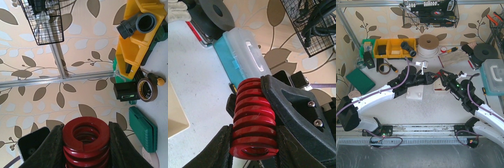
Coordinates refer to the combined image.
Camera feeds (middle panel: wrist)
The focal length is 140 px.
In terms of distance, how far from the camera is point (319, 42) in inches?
17.83

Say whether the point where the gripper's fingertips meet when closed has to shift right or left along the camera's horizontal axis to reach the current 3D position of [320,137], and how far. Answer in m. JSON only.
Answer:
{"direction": "right", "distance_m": 0.048}

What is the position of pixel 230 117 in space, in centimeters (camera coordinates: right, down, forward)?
(-7.5, 11.9, 48.2)

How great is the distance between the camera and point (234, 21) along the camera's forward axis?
65.7cm

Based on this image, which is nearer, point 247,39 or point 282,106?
point 282,106

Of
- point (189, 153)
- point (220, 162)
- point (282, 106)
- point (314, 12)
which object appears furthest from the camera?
point (314, 12)

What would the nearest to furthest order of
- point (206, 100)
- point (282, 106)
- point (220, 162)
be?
point (220, 162), point (282, 106), point (206, 100)

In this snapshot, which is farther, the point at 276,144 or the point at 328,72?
the point at 328,72

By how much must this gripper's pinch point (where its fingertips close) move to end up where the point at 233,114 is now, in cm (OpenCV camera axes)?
(-1.8, -0.9, 2.0)

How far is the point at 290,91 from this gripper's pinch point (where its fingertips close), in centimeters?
4.5

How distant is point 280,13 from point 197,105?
0.476 meters

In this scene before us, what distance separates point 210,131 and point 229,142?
0.354 metres

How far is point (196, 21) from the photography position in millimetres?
517

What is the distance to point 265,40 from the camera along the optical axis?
610mm

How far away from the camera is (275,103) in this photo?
9.3 centimetres

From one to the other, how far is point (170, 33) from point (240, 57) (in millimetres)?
233

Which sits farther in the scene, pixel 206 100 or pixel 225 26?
pixel 225 26

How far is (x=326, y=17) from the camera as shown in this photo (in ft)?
1.403

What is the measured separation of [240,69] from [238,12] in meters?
0.304

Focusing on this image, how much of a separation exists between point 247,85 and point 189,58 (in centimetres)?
39.2

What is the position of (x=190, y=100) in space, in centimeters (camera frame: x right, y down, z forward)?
(-17.2, 4.7, 38.2)

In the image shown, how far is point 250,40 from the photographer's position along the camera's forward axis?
564mm

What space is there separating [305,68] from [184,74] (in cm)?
44.8

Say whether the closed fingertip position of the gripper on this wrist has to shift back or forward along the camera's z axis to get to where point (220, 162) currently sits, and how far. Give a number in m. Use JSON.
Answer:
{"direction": "back", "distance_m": 0.035}

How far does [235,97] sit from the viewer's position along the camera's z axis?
0.386 feet

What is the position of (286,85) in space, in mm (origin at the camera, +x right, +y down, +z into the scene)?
(29, 1, 114)

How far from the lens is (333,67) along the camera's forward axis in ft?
1.691
